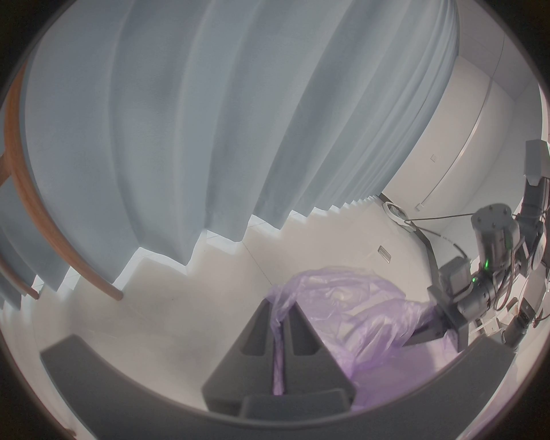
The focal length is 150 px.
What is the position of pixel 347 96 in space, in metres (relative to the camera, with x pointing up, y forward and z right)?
(0.310, 0.281, 0.183)

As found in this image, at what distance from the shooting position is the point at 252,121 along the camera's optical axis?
233 mm

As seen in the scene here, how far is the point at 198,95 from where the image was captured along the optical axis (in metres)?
0.14

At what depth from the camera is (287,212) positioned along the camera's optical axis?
539mm

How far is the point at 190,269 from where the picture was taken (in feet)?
1.23

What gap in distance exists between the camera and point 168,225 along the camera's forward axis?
0.25 metres

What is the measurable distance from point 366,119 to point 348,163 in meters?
0.22

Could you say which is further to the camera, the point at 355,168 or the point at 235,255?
the point at 355,168

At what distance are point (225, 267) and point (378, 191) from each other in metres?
1.93

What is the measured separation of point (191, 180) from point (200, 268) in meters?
0.27

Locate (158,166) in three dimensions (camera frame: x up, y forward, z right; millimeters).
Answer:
(77, 171, -167)

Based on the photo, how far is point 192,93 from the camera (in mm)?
126

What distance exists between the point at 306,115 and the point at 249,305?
0.53m

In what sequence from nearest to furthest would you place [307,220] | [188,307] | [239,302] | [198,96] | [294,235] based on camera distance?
[198,96] → [188,307] → [239,302] → [294,235] → [307,220]

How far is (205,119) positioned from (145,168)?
0.12 meters

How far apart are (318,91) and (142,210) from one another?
48.1cm

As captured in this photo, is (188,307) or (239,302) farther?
(239,302)

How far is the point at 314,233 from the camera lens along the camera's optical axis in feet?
2.33

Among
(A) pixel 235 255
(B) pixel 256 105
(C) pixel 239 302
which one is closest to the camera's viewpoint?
(B) pixel 256 105

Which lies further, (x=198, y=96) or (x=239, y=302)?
(x=239, y=302)

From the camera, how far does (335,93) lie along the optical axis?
281 mm

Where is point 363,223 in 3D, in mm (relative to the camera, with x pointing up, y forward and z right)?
(-21, 1029, 677)

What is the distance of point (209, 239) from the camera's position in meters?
0.47
